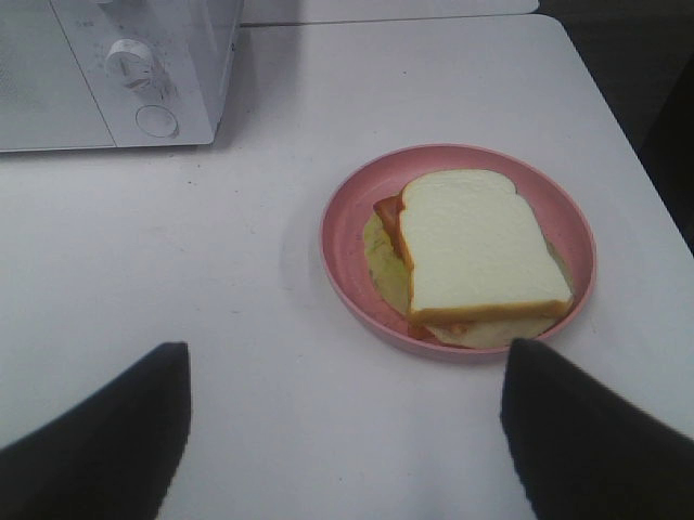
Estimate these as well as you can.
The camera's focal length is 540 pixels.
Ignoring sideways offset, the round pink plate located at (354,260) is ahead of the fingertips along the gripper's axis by 299 millimetres.
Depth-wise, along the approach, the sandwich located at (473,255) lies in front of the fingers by 252 millimetres.
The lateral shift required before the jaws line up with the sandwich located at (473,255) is 95 millimetres right.
